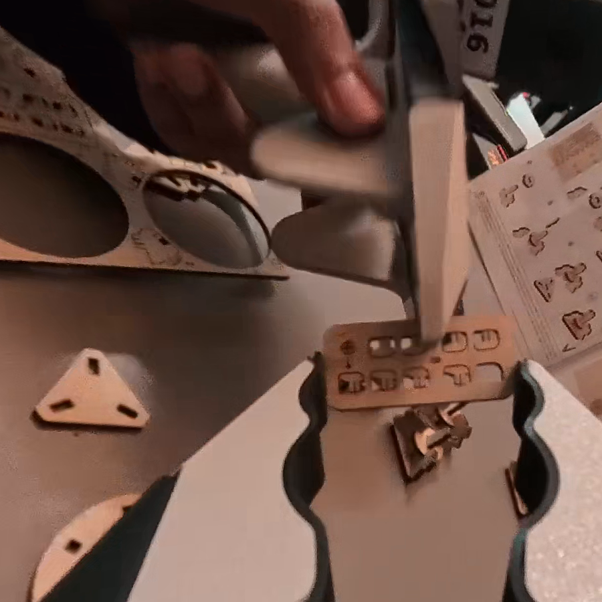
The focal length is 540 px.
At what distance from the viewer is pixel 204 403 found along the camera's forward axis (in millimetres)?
201

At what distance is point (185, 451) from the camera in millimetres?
185

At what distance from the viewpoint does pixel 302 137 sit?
16.9 cm

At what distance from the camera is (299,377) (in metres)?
0.122

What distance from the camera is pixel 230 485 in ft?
0.297

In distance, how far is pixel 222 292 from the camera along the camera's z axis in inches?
9.46

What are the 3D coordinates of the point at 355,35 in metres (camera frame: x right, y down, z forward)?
(0.026, -0.103, 0.245)

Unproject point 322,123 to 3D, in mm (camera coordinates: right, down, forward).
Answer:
(9, -49, 173)

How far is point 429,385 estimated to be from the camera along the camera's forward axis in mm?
142

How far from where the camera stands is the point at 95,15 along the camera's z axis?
0.224 meters

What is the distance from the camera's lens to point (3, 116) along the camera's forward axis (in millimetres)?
231
